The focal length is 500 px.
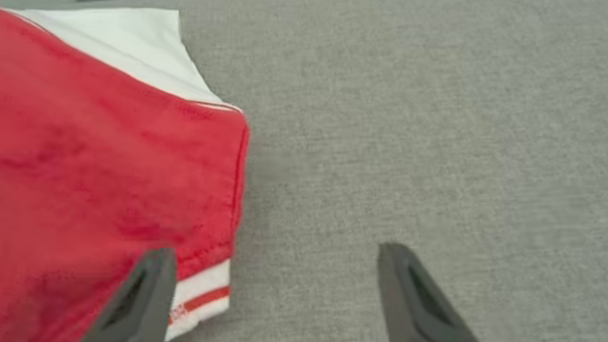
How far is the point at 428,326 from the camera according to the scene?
84 millimetres

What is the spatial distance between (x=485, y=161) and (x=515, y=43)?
9.3cm

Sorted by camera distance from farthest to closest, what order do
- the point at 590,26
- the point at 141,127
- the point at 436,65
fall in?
the point at 590,26, the point at 436,65, the point at 141,127

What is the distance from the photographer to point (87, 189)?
0.146 m

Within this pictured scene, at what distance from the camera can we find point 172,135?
0.564ft

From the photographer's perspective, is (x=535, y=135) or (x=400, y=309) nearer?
(x=400, y=309)

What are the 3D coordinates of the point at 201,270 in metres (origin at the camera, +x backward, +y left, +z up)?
(-0.158, 0.033, -0.032)

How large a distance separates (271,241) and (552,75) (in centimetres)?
16.8

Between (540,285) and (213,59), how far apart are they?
7.27 inches

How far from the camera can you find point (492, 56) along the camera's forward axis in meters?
0.271

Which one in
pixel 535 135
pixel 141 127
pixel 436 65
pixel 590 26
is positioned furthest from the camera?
pixel 590 26

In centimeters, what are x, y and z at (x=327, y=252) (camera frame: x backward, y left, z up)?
(-18.8, -0.9, -3.1)

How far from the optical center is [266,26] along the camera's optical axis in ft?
0.953

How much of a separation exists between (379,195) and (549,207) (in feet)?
0.215

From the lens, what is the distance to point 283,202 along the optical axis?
0.666ft

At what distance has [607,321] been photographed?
0.175 meters

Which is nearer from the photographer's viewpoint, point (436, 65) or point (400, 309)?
point (400, 309)

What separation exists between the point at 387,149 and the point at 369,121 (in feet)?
0.061

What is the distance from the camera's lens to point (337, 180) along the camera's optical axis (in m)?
0.212

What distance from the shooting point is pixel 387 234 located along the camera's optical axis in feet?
0.638

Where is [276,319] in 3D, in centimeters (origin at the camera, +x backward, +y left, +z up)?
(-17.0, 0.9, -5.1)

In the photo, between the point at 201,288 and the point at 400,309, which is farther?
the point at 201,288

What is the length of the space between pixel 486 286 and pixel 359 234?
48mm
